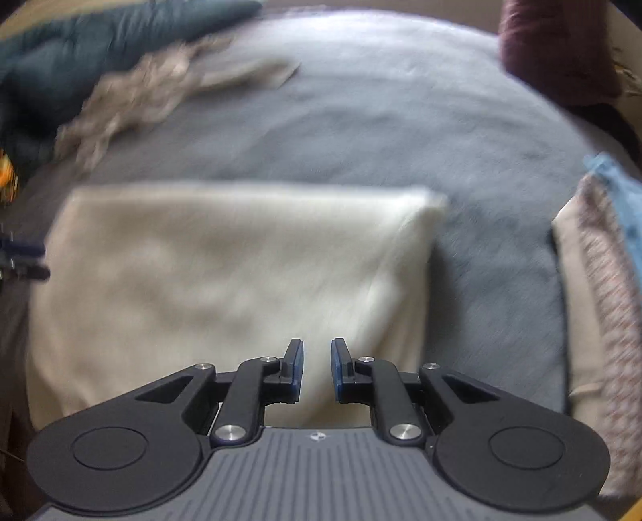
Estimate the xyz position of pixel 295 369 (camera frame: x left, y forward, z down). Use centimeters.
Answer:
(1.0, 9.9, 3.3)

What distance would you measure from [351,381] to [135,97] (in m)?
0.758

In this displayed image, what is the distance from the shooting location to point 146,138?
1.435 ft

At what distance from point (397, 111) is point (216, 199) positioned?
323 millimetres

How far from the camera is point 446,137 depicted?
371mm

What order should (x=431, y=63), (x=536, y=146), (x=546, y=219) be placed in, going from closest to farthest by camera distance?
(x=546, y=219)
(x=536, y=146)
(x=431, y=63)

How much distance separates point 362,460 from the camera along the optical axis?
48 millimetres

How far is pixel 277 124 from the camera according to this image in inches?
15.84

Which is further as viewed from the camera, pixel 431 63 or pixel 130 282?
pixel 431 63

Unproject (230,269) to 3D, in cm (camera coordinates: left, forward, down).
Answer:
(7.4, 23.2, -0.5)

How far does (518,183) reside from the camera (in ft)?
1.051

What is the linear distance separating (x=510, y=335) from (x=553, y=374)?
0.061 m

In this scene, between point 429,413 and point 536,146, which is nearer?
point 429,413

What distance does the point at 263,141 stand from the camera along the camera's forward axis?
382mm

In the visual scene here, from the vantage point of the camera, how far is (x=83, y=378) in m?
0.195

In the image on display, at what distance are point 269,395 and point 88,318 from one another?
259mm

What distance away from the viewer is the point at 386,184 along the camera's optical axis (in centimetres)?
32.2

